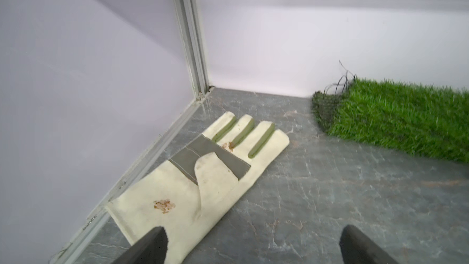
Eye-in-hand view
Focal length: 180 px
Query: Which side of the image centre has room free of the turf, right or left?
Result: Left.
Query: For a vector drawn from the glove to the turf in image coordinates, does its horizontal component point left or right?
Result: Right.
